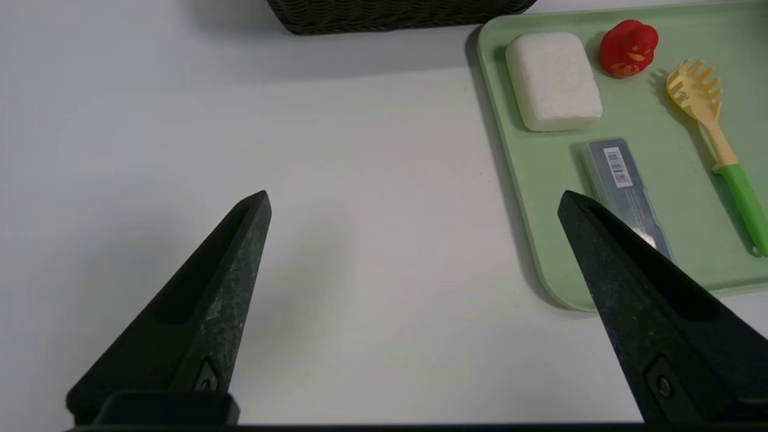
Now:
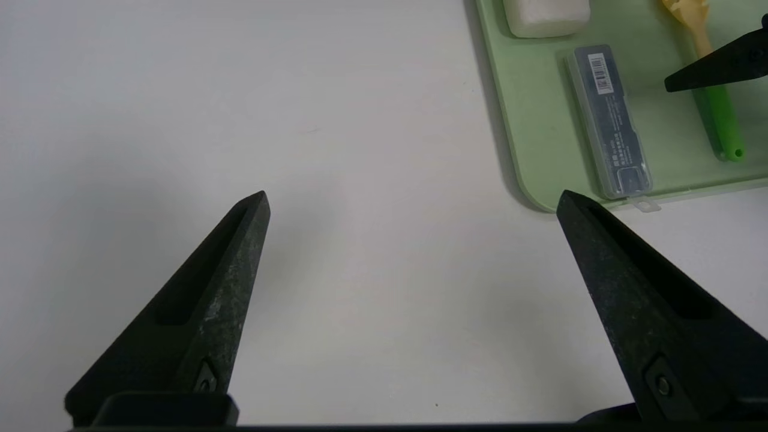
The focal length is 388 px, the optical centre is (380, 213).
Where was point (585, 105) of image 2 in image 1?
[604, 198]
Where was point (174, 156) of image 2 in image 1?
[187, 240]
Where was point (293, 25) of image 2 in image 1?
[313, 116]
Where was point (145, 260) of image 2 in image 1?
hidden
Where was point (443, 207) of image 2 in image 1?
[459, 301]
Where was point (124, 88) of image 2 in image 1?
[147, 172]
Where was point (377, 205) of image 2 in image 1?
[390, 297]
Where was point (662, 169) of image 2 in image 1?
[692, 265]
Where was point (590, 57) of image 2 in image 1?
[606, 151]
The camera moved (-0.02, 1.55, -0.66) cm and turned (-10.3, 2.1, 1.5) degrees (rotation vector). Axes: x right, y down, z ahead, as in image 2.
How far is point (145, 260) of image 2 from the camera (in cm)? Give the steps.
Match in image 1: hidden, so can't triangulate
Depth ~ 27.3 cm
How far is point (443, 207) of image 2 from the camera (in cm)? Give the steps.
Match in image 1: (459, 301)
Lens distortion: small
Without the rotation = (459, 301) rotated by (10.3, -2.1, -1.5) degrees = (444, 228)
Shift in y = 228 - 207 = 21 px
Pixels from centre = 228 - 213 = 15 px
Depth = (focal length * move down - pixels from centre * move ahead) / shift = (388 * 1.55 - 15 * (-0.66)) / 21 = (601.4 - (-9.9)) / 21 = 611.3 / 21 = 29.1 cm
